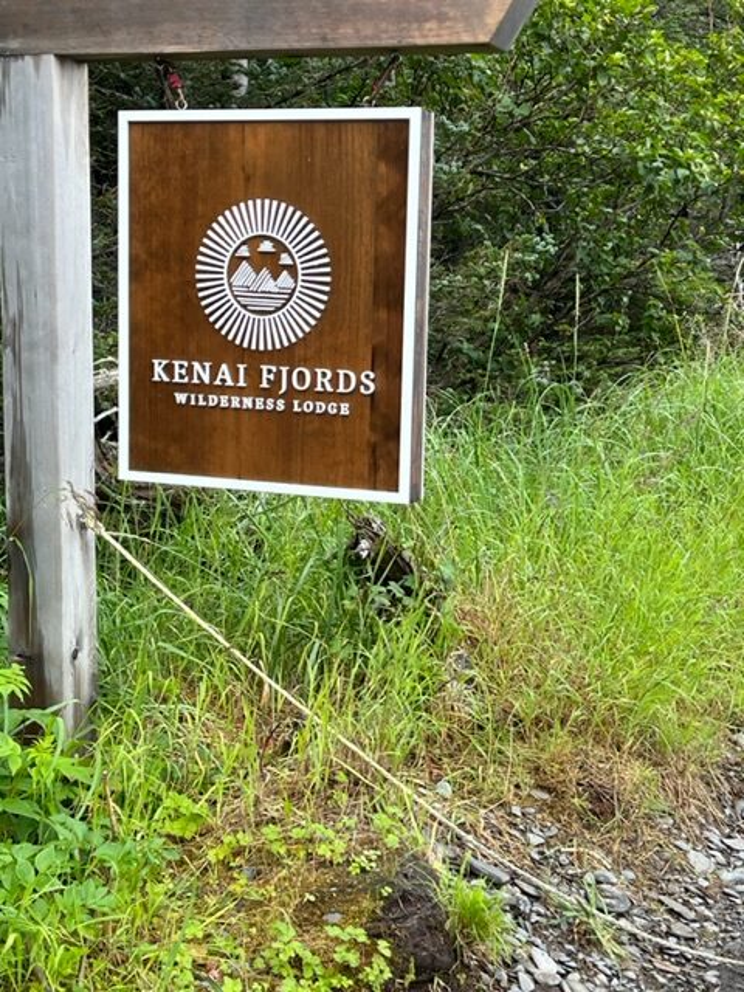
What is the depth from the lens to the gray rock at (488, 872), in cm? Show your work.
Edge pixels: (467, 864), (510, 882)
Physical size across the view ~ 11.1 cm
Size in the image = sqrt((510 - 467)**2 + (882 - 864)**2) = 47 px
Focal length ~ 1180 px
Depth = focal length * physical size / size in the image = 1180 * 11.1 / 47 = 278.7 cm
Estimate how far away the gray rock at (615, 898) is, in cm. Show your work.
Edge pixels: (601, 900), (631, 900)
Physical size across the view ~ 7.1 cm
Size in the image = 631 - 601 = 30 px
Depth = focal length * physical size / size in the image = 1180 * 7.1 / 30 = 279.3 cm
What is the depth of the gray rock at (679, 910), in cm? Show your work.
Edge pixels: (658, 896), (696, 920)
Physical size across the view ~ 11.4 cm
Size in the image = sqrt((696 - 658)**2 + (920 - 896)**2) = 45 px
Depth = focal length * physical size / size in the image = 1180 * 11.4 / 45 = 298.9 cm
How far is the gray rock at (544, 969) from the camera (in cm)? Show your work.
Edge pixels: (539, 948), (548, 986)
Physical size across the view ~ 8.7 cm
Size in the image = sqrt((548 - 539)**2 + (986 - 948)**2) = 39 px
Depth = focal length * physical size / size in the image = 1180 * 8.7 / 39 = 263.2 cm
